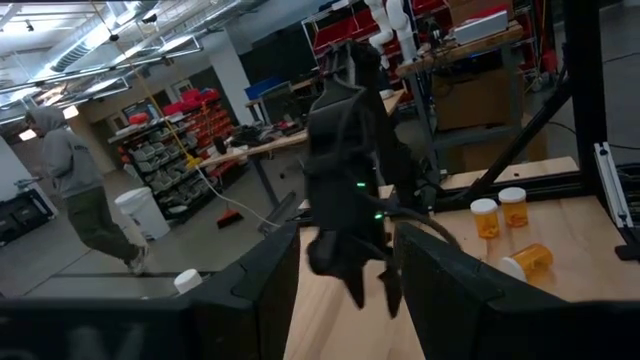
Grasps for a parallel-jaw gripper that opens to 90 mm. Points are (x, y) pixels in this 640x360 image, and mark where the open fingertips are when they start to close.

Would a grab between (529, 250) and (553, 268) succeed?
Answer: Yes

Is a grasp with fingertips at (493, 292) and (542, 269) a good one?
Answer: No

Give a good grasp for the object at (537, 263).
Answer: [[504, 277], [555, 257]]

